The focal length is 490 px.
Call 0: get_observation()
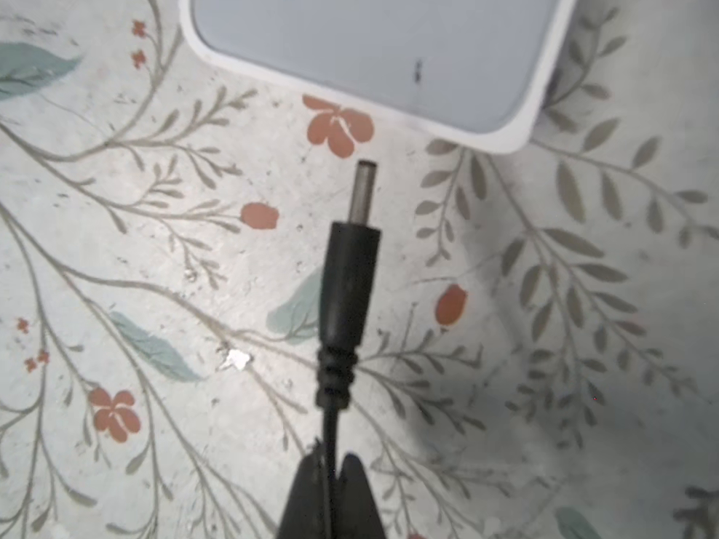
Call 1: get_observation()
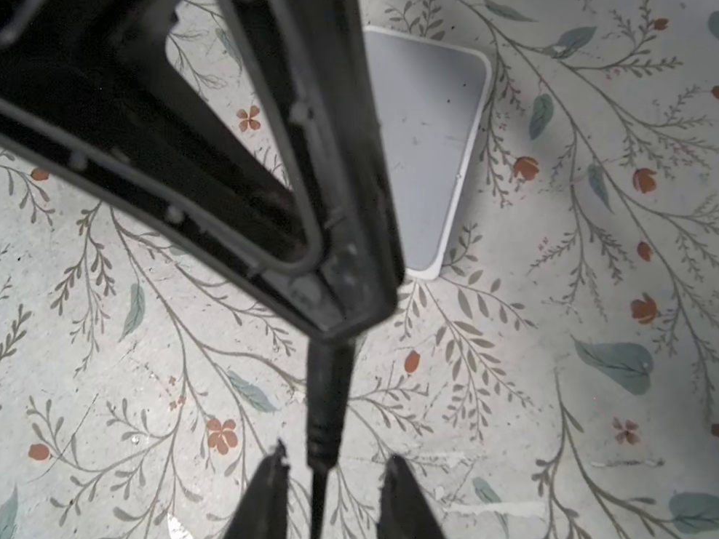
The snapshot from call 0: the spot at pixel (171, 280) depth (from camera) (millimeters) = 124
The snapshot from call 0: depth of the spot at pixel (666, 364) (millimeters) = 113
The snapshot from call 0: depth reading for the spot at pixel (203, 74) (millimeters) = 111
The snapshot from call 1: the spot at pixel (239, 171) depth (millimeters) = 85
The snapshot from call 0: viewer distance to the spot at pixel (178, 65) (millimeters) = 111
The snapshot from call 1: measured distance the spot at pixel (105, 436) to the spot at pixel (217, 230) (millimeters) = 210
